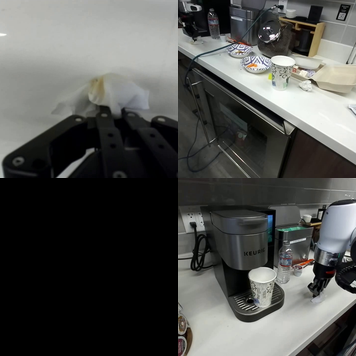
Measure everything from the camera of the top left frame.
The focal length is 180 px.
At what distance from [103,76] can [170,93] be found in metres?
0.065

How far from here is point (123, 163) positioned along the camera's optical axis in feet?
0.250

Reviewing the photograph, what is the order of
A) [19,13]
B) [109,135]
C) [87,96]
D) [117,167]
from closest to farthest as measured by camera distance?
[117,167] → [109,135] → [19,13] → [87,96]

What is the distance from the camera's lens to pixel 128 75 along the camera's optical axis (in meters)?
0.165

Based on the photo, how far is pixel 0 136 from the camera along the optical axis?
0.190m

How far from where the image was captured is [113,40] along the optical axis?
0.152 meters

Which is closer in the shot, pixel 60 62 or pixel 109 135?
pixel 109 135

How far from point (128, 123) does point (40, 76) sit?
89 mm

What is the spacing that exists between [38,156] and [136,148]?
53mm

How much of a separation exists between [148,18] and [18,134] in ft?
0.545

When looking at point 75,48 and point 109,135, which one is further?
point 75,48

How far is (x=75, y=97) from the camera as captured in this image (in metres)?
0.169

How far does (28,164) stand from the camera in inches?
3.18

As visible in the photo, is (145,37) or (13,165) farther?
(145,37)

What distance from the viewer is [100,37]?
0.496ft

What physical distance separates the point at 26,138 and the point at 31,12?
127 millimetres

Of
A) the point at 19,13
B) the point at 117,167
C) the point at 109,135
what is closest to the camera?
the point at 117,167

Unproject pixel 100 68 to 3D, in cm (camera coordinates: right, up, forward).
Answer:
(1.0, 1.8, 16.2)

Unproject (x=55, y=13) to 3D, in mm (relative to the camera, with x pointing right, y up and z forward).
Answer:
(-26, 60, 143)

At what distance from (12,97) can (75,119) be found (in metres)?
0.084

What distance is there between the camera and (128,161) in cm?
8.4

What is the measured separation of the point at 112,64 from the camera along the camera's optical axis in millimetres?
160

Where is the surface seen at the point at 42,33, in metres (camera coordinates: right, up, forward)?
(-0.039, 0.046, 0.149)
